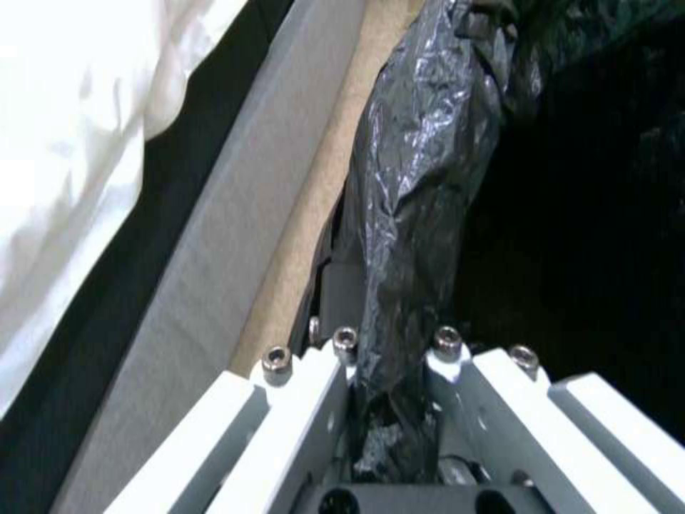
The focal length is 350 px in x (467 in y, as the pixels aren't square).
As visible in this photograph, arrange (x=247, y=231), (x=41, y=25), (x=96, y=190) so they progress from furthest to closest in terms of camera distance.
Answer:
(x=247, y=231) → (x=96, y=190) → (x=41, y=25)

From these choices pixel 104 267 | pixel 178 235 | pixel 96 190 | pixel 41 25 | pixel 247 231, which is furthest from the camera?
pixel 247 231

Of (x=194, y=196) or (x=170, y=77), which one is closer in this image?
(x=170, y=77)

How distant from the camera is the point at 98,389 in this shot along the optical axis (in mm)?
335

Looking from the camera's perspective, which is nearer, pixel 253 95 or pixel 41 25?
pixel 41 25

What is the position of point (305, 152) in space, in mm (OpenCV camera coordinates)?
(-74, -155, 699)

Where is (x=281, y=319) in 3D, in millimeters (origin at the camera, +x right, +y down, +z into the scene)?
(-97, 76, 562)

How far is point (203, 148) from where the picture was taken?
46.7cm

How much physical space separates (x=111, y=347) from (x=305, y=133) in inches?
18.06

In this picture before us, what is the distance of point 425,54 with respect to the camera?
0.106 m

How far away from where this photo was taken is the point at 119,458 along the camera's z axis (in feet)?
1.181

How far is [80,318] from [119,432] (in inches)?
4.09

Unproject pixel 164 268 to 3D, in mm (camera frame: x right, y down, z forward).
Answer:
(-208, 11, 408)

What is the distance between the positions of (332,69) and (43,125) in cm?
64.1

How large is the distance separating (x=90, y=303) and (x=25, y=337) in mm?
81

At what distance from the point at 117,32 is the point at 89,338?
20.6cm

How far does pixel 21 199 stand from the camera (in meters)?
0.225

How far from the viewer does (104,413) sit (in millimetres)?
341

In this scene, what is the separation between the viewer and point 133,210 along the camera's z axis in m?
0.367

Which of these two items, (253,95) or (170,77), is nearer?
(170,77)

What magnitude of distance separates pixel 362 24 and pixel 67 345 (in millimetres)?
909

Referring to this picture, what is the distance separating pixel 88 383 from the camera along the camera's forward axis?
32.6 centimetres

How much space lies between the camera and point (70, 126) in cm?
24.8
